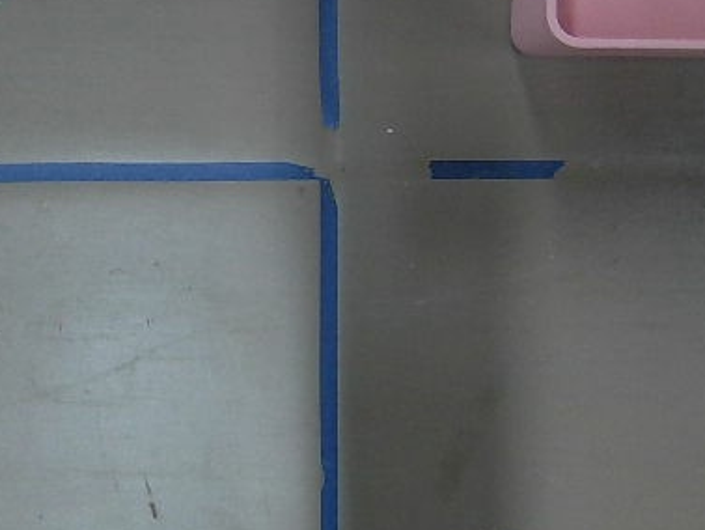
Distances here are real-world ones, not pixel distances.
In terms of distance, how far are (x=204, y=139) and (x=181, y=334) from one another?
111 millimetres

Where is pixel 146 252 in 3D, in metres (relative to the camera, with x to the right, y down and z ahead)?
(-0.116, -0.007, 0.481)

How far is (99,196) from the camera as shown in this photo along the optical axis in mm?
475

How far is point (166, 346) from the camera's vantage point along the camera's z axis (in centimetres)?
48.9

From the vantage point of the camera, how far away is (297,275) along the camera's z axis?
0.487 m

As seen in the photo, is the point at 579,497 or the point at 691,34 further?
the point at 579,497

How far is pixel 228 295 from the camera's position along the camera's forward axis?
19.17 inches

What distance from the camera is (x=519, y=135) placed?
482 mm

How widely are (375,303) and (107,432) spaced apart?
0.172 meters

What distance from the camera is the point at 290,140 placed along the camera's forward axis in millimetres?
477

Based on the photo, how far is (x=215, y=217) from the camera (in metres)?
0.480

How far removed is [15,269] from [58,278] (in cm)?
2.4

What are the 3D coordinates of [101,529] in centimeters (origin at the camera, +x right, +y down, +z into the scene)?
(-14.7, 15.5, 50.2)

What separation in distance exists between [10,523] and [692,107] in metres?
0.457

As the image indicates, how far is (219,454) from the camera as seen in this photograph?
0.499 m

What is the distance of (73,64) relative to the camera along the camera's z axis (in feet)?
1.526

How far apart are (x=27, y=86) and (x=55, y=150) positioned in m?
0.037

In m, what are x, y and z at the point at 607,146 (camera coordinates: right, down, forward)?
(0.141, -0.066, 0.486)

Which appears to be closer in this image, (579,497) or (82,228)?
(82,228)

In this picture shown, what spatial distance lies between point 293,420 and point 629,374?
0.644 feet
